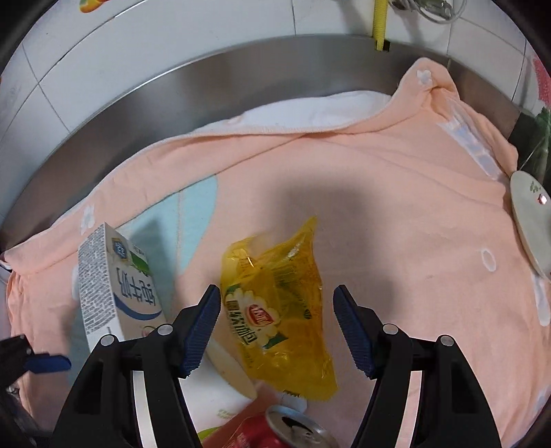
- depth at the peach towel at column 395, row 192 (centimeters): 18
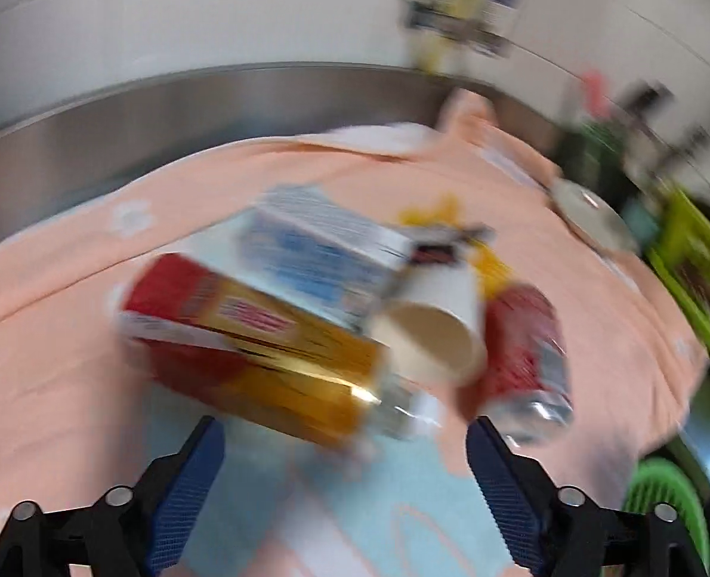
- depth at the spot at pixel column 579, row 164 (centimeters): 59
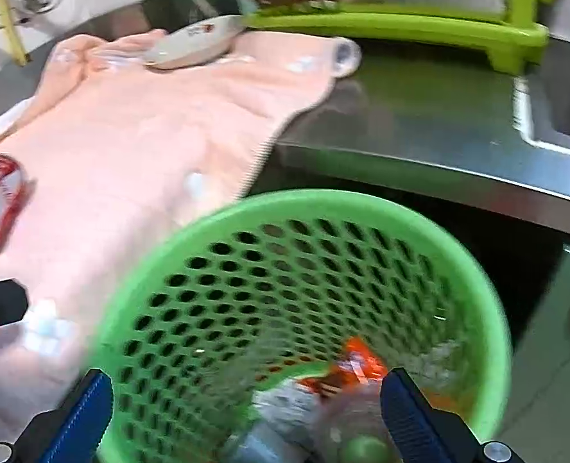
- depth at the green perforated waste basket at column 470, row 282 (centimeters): 23
